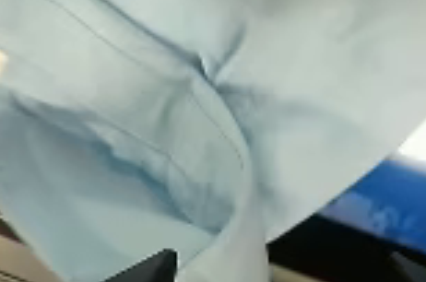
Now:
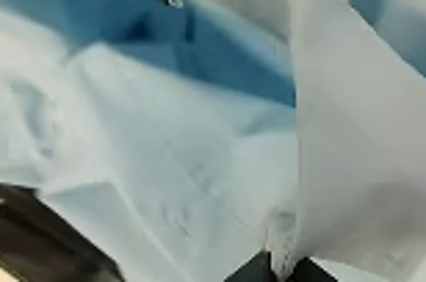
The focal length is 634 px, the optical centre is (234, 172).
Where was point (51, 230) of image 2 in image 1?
out of view
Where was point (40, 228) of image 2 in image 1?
out of view
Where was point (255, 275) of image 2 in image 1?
on the gripper
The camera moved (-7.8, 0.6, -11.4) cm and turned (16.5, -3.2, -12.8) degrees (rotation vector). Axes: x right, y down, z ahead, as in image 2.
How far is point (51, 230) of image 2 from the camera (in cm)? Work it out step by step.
Same point in image 1: out of view, so can't triangulate
Estimated depth ≈ 46.9 cm
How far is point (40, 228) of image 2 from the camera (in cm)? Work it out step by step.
Same point in image 1: out of view, so can't triangulate
Estimated depth ≈ 47.2 cm
